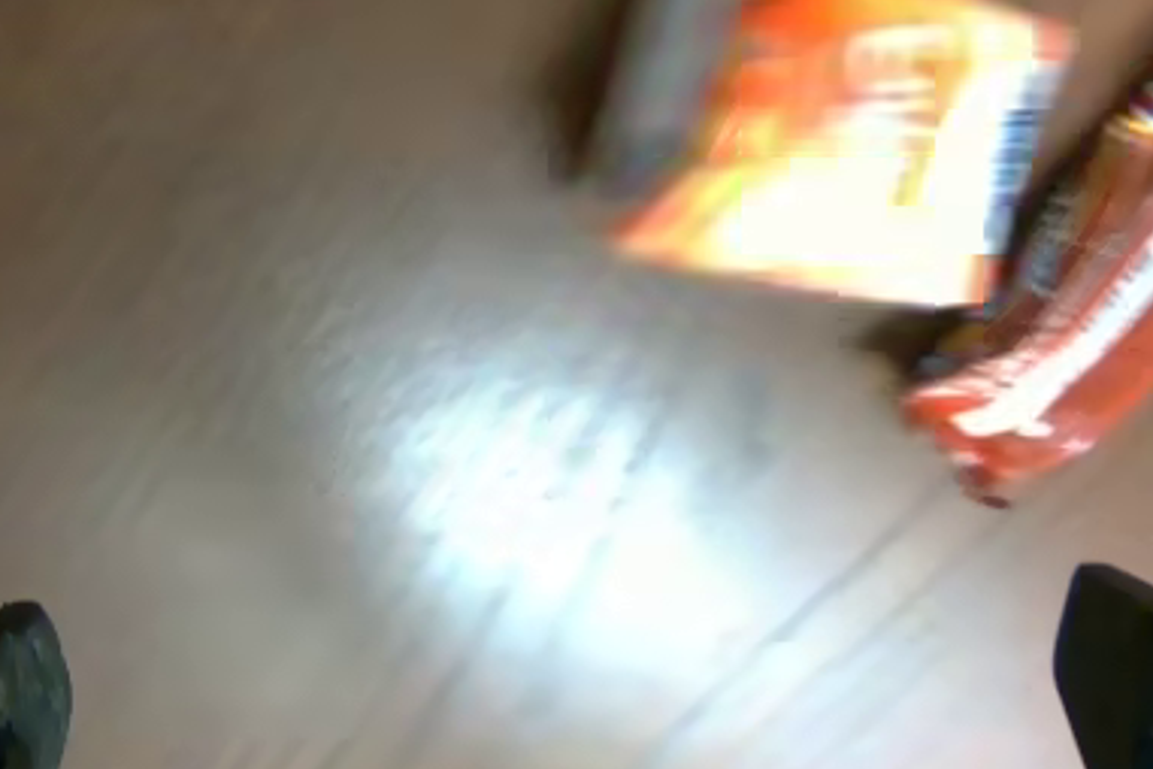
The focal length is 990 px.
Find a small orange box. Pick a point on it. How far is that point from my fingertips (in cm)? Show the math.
Where the fingertips would meet: at (536, 671), depth ~ 9.5 cm
Small orange box: at (833, 86), depth ~ 15.5 cm
Ahead = object depth - fingertip depth = 15.5 - 9.5 = 6.0 cm
Right of the fingertips ~ 4.7 cm
Down from the fingertips ~ -7.0 cm
Distance = sqrt(ahead**2 + right**2 + down**2) = sqrt(6.0**2 + 4.7**2 + (-7.0)**2) = 10.3 cm
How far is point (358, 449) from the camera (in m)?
0.19
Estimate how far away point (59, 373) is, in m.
0.17
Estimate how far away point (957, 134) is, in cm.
16.3
